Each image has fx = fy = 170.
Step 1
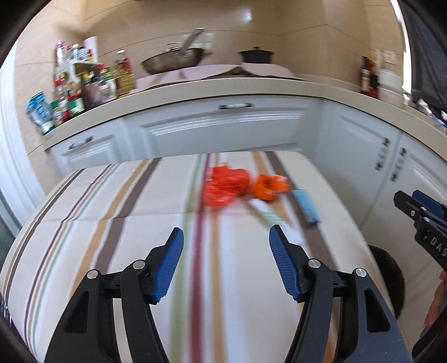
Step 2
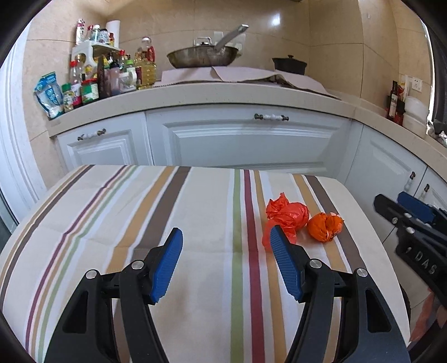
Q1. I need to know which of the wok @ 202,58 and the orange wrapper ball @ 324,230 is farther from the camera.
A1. It's the wok.

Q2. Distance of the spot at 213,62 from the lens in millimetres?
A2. 540mm, roughly.

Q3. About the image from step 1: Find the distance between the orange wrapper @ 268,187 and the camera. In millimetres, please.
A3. 250mm from the camera.

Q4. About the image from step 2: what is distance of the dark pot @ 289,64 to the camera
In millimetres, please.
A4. Maybe 619mm.

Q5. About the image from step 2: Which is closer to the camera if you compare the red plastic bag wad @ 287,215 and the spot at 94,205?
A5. The red plastic bag wad @ 287,215, it seems.

